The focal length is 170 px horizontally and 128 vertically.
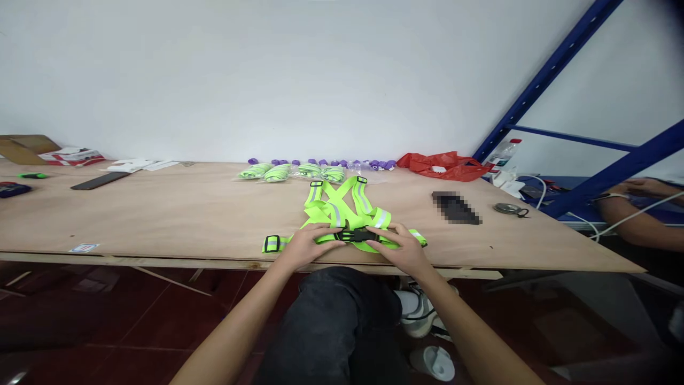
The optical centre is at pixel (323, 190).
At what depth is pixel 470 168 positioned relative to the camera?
71.0cm

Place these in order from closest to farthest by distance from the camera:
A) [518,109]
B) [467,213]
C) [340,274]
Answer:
[340,274]
[467,213]
[518,109]

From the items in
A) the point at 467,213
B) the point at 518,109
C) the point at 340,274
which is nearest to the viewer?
the point at 340,274

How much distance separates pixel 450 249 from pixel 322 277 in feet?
1.015

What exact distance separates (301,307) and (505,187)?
2.815ft

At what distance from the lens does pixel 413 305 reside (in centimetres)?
53.6

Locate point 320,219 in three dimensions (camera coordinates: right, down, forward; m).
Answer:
(-0.007, 0.099, 0.430)

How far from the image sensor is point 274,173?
0.654 meters

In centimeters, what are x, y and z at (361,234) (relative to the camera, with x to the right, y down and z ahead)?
(8.1, 12.3, 35.6)

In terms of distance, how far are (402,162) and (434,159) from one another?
0.145m

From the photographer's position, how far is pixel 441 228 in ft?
1.455

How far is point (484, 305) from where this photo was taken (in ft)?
3.404

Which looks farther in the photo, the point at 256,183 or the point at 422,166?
the point at 422,166

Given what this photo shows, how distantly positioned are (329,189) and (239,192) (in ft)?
1.027

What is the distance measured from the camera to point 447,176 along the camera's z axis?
0.695 m

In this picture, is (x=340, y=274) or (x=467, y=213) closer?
(x=340, y=274)

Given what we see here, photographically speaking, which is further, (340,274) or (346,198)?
(346,198)

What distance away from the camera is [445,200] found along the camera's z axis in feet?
1.626

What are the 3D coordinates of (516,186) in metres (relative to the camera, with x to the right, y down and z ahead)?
(0.729, -0.022, 0.624)

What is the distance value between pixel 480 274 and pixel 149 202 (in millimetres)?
1019

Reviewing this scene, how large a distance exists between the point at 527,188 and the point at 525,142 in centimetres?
26.0

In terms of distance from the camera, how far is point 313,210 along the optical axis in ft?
1.453

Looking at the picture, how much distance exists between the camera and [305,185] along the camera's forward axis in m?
0.636
